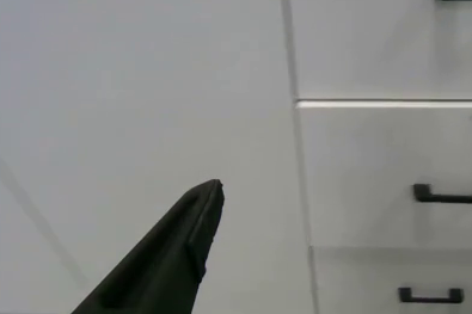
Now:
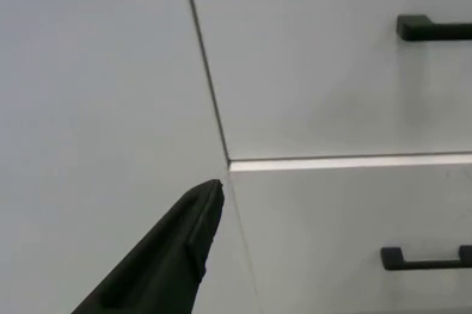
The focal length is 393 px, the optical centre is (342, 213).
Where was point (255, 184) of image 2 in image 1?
[315, 119]
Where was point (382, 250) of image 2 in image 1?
[415, 185]
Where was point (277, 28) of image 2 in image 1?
out of view
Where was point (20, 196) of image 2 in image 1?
[137, 123]
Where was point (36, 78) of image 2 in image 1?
[165, 26]
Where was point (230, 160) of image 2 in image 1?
[297, 99]
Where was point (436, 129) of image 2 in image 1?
[463, 77]
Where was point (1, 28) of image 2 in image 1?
out of view
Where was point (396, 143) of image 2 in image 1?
[430, 89]
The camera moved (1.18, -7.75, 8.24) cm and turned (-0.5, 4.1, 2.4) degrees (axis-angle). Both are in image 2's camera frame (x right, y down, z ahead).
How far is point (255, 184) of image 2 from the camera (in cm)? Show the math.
In image 1: (315, 119)
Lens distortion: small
Without the rotation = (315, 119) rotated by (0.5, -4.1, -2.4) degrees = (282, 116)
Disparity in y = 116 - 184 = -68 px
Pixels from centre = 116 - 213 = -97 px
Depth = (focal length · move down - pixels from centre · move ahead) / disparity = (393 · (-7.75) - (-97) · 8.24) / (-68) = (-3045.75 - (-799.28)) / (-68) = -2246.47 / (-68) = 33.0 cm
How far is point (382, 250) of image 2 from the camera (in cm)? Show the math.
In image 1: (415, 185)
Lens distortion: small
Without the rotation = (415, 185) rotated by (0.5, -4.1, -2.4) degrees = (385, 179)
Disparity in y = 179 - 250 = -71 px
Pixels from centre = 179 - 213 = -34 px
Depth = (focal length · move down - pixels from centre · move ahead) / disparity = (393 · (-7.75) - (-34) · 8.24) / (-71) = (-3045.75 - (-280.16)) / (-71) = -2765.59 / (-71) = 39.0 cm
